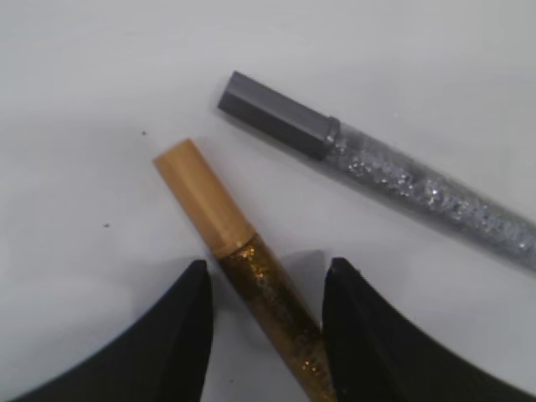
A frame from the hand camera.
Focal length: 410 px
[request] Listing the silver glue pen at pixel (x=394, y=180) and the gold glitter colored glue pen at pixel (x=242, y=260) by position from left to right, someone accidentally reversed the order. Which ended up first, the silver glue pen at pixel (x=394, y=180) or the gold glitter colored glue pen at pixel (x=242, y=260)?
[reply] The silver glue pen
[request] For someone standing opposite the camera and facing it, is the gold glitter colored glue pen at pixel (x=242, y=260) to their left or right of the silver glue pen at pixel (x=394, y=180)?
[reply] Right
